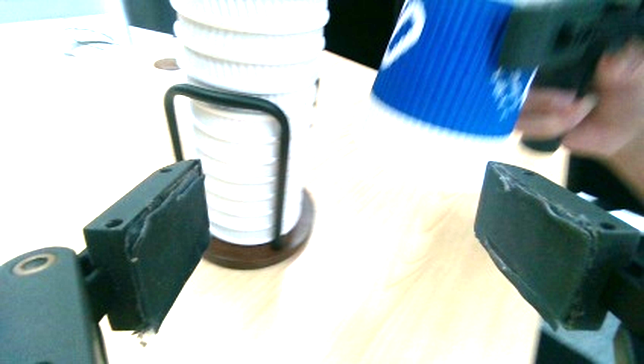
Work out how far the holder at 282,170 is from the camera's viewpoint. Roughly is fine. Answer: 192 mm.
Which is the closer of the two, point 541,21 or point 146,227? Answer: Point 146,227 is in front.
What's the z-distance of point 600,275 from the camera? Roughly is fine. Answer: Approximately 65 mm.
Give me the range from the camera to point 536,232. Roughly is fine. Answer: Somewhere near 76 mm.
